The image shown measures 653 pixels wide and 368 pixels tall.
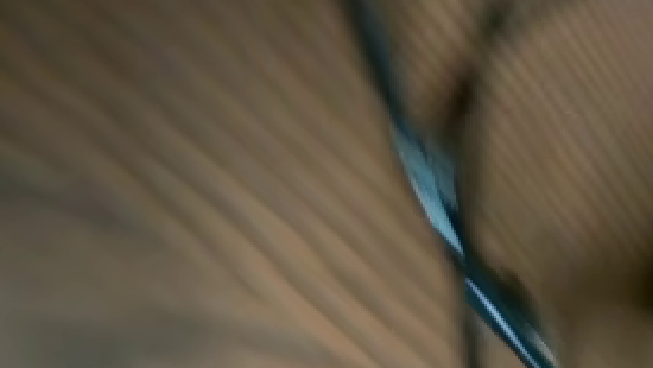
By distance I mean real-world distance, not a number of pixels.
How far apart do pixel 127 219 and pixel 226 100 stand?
0.117 ft

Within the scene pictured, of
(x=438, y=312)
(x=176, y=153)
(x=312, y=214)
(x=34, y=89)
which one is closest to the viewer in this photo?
(x=34, y=89)

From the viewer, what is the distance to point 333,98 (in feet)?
0.64

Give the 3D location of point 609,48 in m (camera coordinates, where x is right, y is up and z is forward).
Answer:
(0.082, 0.039, 0.241)

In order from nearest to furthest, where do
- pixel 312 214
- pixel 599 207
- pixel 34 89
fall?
pixel 34 89
pixel 312 214
pixel 599 207

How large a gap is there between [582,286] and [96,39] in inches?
7.53

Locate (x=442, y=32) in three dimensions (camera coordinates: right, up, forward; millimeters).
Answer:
(29, 39, 205)

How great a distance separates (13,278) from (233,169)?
5.7 centimetres

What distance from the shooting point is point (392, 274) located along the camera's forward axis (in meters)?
0.23

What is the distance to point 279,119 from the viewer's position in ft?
0.61

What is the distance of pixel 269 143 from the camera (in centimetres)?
18.8

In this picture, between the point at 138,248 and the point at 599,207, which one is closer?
the point at 138,248

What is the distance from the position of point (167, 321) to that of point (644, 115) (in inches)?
6.58

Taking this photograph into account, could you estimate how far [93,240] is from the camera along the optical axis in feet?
0.56

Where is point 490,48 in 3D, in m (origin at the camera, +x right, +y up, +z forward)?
(0.043, 0.036, 0.216)

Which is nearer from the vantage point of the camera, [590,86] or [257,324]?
[257,324]

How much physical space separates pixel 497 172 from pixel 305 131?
6.9 centimetres

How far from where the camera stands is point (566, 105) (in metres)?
0.24

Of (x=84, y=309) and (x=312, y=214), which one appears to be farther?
(x=312, y=214)

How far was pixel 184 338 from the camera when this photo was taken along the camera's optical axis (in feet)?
0.64

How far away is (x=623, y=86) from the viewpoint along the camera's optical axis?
25.0cm

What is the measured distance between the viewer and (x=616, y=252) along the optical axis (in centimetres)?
27.9

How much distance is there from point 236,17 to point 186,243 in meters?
0.05
